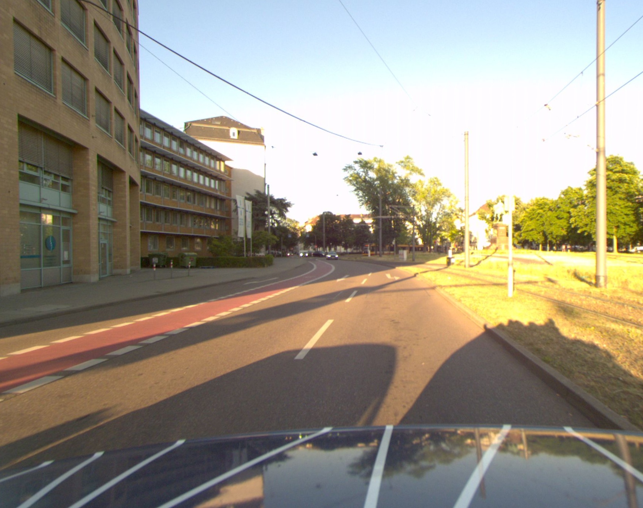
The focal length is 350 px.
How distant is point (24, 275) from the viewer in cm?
1699

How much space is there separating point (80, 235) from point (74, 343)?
14029 millimetres

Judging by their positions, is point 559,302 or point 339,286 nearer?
point 559,302

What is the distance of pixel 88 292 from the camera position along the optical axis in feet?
53.8

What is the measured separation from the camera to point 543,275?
702 inches

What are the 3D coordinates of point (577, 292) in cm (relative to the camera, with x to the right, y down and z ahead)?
(945, 144, 1119)

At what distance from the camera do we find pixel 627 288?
11.7m

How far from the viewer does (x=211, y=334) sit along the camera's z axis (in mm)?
8180

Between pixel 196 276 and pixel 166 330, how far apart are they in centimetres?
1608

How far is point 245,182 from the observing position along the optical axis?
63885mm

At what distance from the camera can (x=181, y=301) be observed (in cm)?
1450

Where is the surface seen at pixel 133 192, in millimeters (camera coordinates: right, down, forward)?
(-14092, -4875, 30757)

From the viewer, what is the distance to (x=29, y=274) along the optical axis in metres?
17.2

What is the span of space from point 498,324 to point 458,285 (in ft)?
26.7

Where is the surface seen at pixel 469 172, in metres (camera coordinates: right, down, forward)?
(12.09, -6.64, 26.23)

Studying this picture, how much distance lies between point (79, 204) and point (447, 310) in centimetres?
1918

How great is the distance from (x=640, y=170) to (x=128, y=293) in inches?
2571

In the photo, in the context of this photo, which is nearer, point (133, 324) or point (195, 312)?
point (133, 324)

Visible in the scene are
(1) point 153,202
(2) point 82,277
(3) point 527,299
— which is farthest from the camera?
(1) point 153,202

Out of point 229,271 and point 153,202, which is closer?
point 229,271

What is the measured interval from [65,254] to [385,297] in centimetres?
1619

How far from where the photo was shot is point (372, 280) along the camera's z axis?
1971 centimetres

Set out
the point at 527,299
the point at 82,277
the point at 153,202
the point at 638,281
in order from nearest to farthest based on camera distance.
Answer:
1. the point at 527,299
2. the point at 638,281
3. the point at 82,277
4. the point at 153,202
